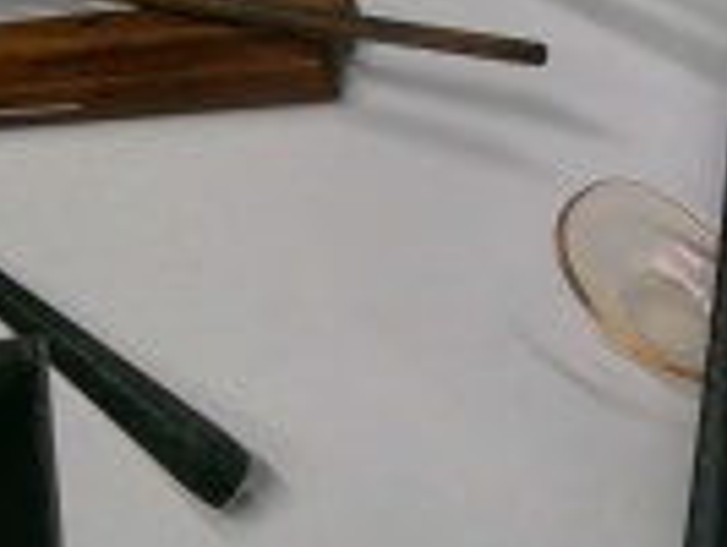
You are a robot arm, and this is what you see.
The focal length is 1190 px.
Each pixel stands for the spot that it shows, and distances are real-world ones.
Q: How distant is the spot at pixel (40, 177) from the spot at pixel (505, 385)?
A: Approximately 12.0 cm.
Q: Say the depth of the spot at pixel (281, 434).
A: Approximately 19.1 cm.
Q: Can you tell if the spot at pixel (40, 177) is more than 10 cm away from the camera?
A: Yep.
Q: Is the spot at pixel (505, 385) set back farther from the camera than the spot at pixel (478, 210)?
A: Nope.
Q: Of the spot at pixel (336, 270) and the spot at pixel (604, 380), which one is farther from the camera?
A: The spot at pixel (336, 270).
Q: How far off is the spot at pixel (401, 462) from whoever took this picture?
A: Approximately 18.1 cm.
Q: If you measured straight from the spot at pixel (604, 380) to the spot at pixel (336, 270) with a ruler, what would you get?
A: Approximately 5.6 cm.
